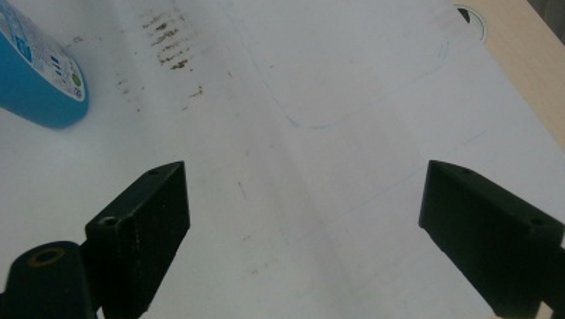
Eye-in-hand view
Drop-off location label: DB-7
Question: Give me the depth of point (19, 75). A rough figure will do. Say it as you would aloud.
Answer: Two hundred millimetres.

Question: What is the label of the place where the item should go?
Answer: DB-7

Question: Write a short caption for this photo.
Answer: Open gripper over a marked white surface

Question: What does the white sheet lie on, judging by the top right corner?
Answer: The white sheet lies on a light wood-coloured surface.

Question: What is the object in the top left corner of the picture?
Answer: It is a blue container with a printed label, likely a bottle, only partly in view.

